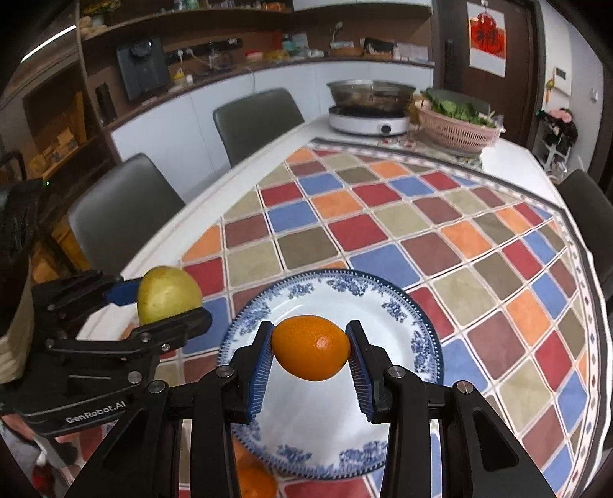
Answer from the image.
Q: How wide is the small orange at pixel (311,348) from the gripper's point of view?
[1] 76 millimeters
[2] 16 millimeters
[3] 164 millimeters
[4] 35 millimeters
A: [4]
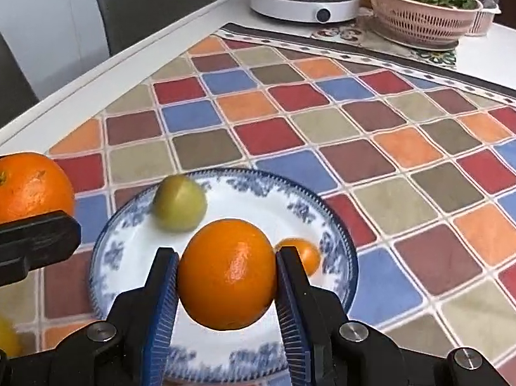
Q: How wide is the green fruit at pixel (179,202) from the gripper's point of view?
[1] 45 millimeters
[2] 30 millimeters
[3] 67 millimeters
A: [1]
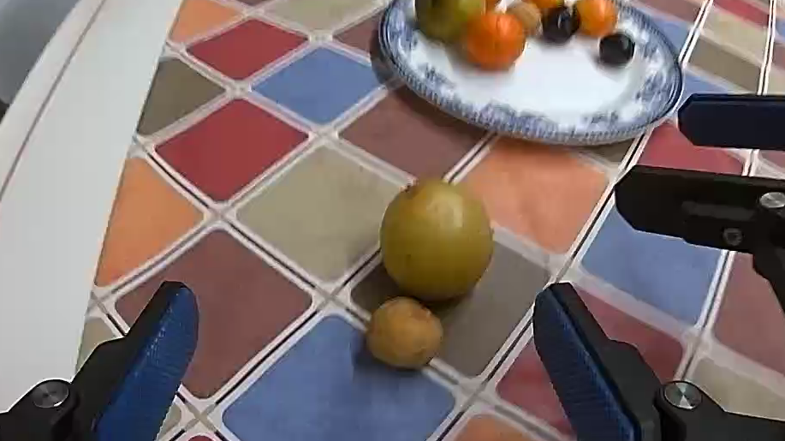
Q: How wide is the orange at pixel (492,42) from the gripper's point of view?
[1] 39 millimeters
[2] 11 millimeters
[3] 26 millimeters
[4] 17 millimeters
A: [1]
